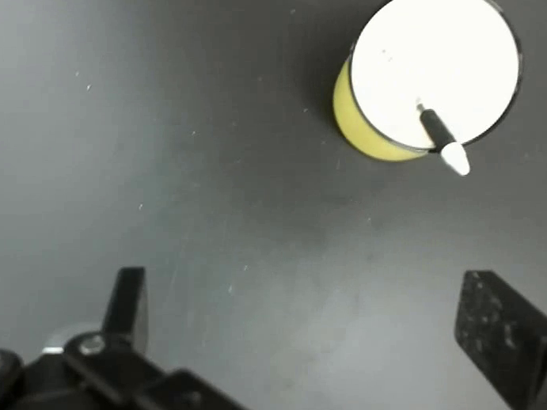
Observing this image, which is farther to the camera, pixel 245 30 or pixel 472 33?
pixel 245 30

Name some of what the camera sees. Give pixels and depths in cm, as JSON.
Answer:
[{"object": "cup", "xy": [440, 62], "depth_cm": 35.0}]

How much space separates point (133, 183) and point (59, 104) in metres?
0.080

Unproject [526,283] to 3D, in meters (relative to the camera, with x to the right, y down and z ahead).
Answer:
(0.175, 0.056, 0.433)

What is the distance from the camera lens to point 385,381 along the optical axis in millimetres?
422

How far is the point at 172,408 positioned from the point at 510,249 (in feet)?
1.281

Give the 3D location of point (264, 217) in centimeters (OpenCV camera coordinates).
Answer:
(-0.8, 0.9, 42.0)

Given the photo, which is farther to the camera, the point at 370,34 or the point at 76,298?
the point at 76,298

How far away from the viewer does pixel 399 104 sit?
34.7 cm

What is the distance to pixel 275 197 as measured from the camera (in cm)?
42.1

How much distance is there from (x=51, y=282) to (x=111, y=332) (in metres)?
0.315

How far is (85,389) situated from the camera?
0.103 meters

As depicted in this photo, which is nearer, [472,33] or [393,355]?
[472,33]

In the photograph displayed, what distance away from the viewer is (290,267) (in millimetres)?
420

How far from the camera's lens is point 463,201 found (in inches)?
17.02

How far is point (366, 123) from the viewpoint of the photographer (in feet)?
1.148

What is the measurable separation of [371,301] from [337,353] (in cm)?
4.4

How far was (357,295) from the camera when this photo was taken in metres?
0.423
